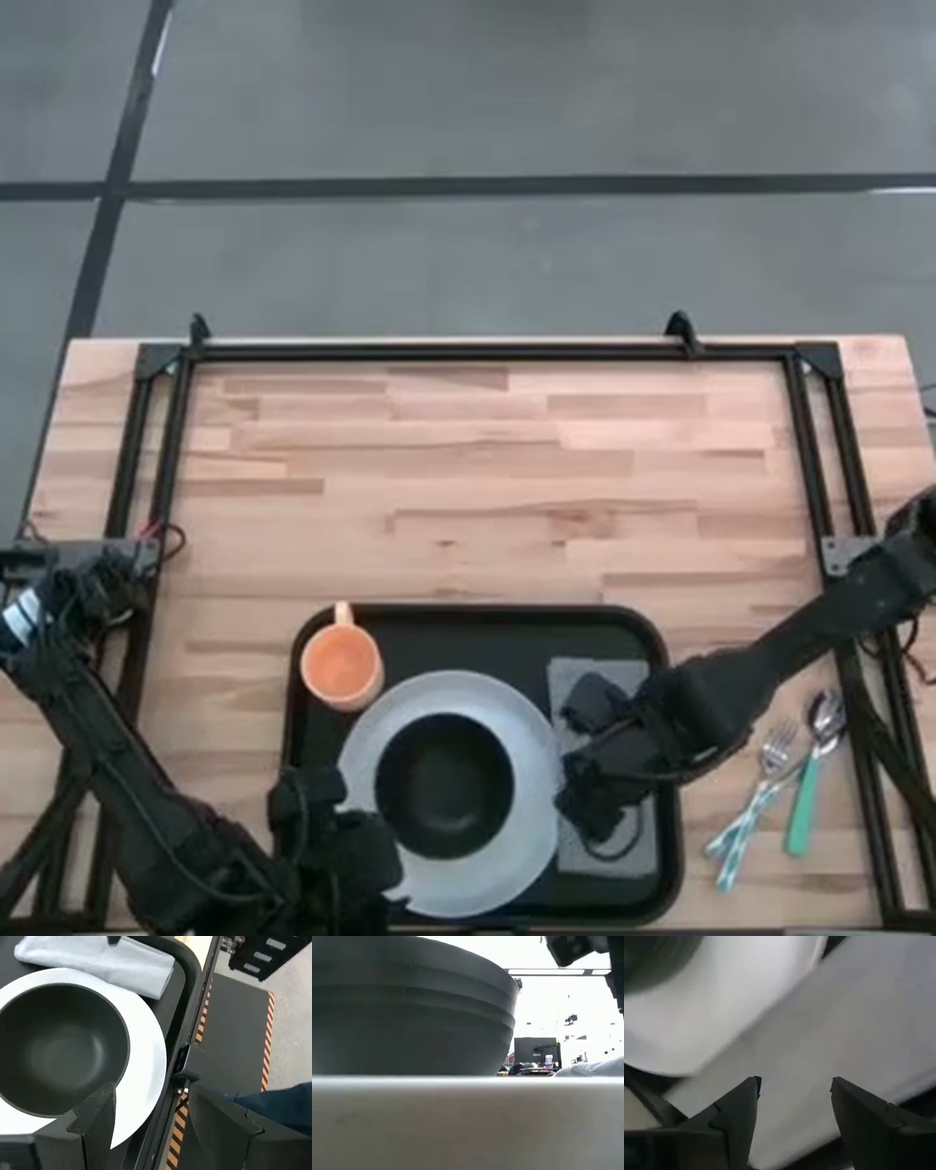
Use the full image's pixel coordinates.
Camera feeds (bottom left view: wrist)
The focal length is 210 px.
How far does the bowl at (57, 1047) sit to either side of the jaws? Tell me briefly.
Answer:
The left/right gap between the gripper fingers and the bowl at (57, 1047) measures 114 millimeters left.
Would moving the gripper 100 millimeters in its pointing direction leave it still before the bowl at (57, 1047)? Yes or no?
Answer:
Yes
